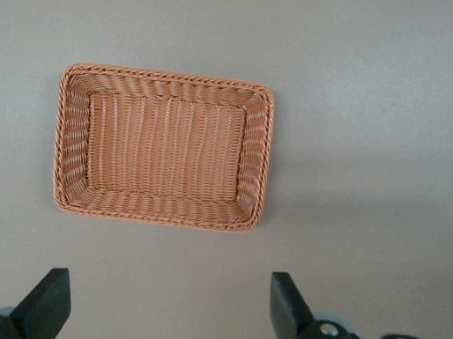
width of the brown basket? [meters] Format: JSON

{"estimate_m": 0.242}

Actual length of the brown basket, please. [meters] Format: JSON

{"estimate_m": 0.343}

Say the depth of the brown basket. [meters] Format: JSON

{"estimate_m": 0.608}

